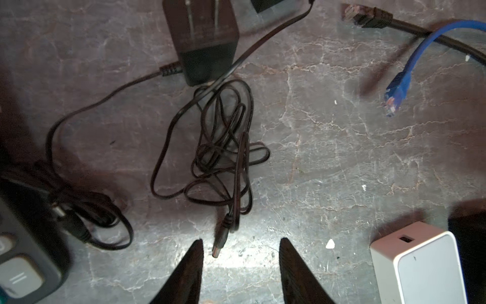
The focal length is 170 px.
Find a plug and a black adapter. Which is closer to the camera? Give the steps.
Plug: pixel (395, 94), depth ≈ 13.5 cm
Black adapter: pixel (201, 21), depth ≈ 8.9 cm
Compare the depths: 8.9 < 13.5
Closer to the camera: black adapter
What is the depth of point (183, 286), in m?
0.064
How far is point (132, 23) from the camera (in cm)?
12.6
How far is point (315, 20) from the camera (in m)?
0.153
